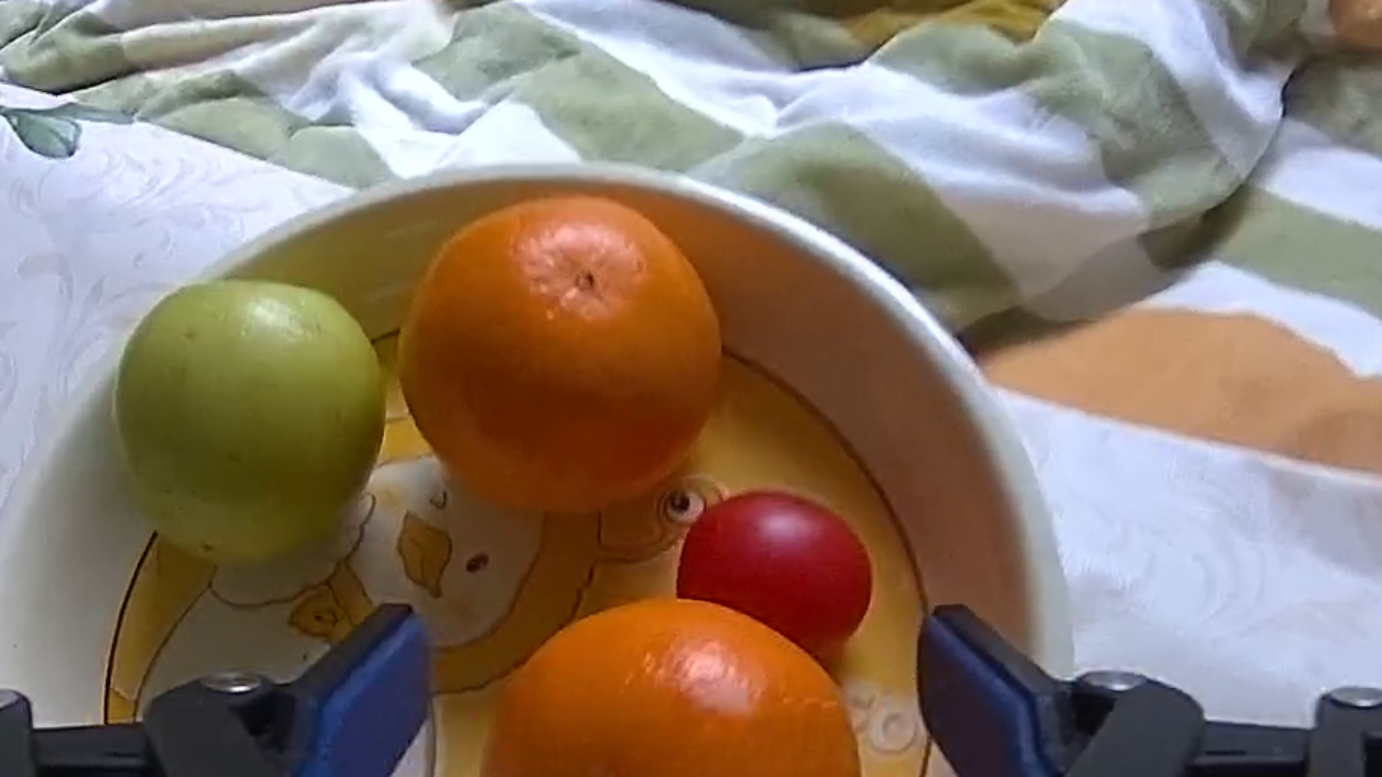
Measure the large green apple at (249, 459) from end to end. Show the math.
Actual size ≈ 5.1 cm
Edges: (249, 281), (249, 560)
Size in pixels = 560 - 281 = 279 px
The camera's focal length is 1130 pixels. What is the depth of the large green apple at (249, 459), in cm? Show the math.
Distance from the camera = focal length × actual size / size in pixels = 1130 × 5.1 / 279 = 20.7 cm
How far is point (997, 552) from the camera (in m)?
0.179
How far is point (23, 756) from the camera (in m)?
0.076
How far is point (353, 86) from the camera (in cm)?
58.1
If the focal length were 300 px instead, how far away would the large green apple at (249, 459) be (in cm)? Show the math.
Distance from the camera = focal length × actual size / size in pixels = 300 × 5.1 / 279 = 5.5 cm
